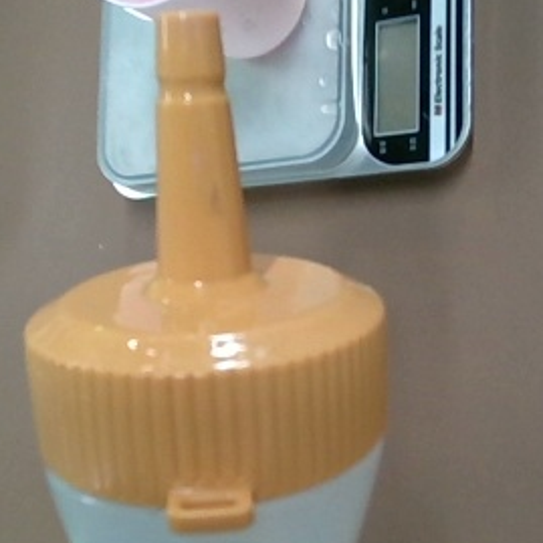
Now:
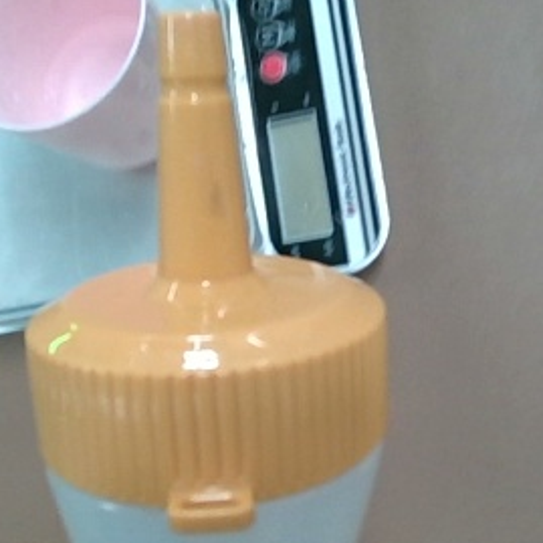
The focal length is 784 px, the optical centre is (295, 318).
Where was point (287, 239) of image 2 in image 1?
[378, 133]
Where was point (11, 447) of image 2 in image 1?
hidden
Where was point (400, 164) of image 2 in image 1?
[499, 72]
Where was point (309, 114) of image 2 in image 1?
[414, 18]
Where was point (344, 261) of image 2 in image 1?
[424, 158]
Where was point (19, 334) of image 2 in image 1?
[159, 200]
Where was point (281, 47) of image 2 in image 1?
out of view
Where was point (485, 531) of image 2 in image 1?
[520, 426]
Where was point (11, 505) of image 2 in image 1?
hidden
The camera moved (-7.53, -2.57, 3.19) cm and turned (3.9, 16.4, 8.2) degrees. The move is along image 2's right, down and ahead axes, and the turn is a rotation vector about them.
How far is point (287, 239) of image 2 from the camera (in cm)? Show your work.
In image 1: (378, 133)
Lens distortion: small
Without the rotation = (378, 133) rotated by (-3.9, -16.4, -8.2) degrees = (129, 193)
Parallax in x = 129 − 287 = -158 px
Pixels from centre = 129 − 295 = -166 px
Depth = (focal length × move right − pixels from centre × move ahead) ÷ parallax = (784 × (-7.53) − (-166) × 3.19) ÷ (-158) = (-5903.52 − (-529.54)) ÷ (-158) = -5373.98 ÷ (-158) = 34.0 cm
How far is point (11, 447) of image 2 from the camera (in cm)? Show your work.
In image 1: hidden, so can't triangulate
Depth ≈ 37.9 cm
